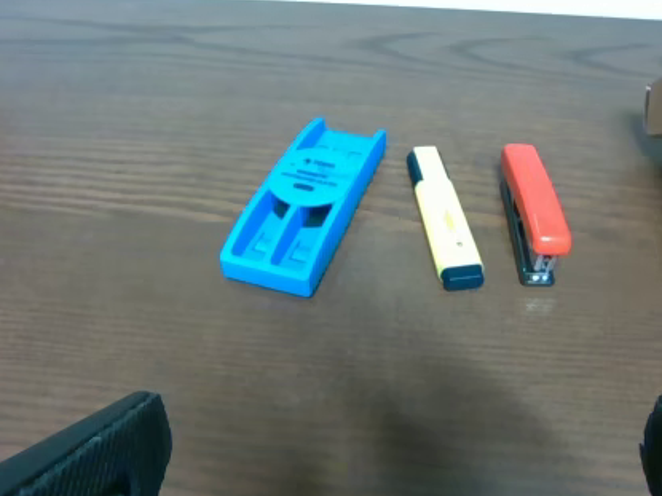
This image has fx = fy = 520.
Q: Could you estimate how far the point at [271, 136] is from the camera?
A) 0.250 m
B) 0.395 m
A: B
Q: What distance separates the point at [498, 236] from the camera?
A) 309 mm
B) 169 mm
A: A
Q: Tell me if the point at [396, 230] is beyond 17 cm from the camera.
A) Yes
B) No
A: A
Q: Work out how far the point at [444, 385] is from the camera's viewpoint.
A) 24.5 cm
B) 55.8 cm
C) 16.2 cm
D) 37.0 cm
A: A
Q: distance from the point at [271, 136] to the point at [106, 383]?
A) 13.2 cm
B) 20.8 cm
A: B
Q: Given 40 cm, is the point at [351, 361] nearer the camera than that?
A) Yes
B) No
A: A
